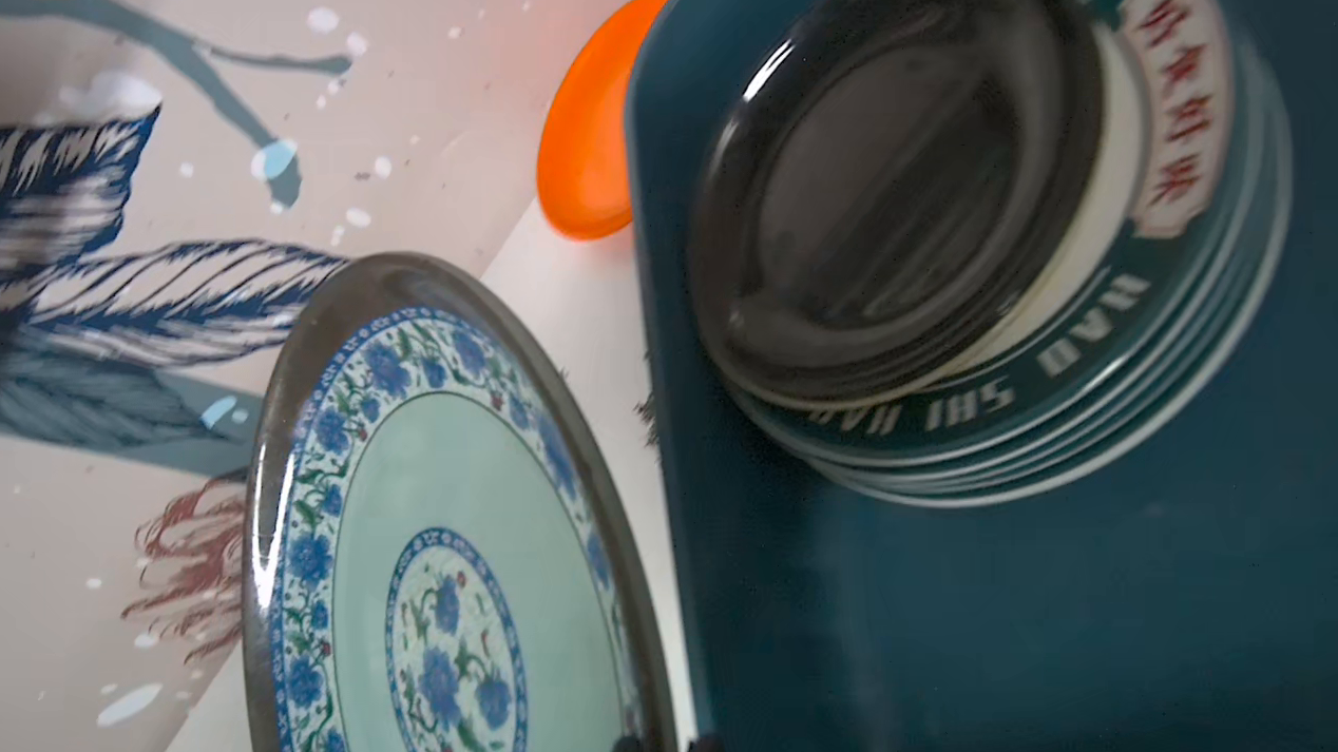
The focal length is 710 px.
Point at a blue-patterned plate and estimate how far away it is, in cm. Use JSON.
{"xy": [451, 661], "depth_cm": 15.5}
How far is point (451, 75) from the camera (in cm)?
45.1
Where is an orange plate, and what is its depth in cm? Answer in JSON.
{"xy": [584, 156], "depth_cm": 45.4}
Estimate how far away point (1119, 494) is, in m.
0.215
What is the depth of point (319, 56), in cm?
41.5
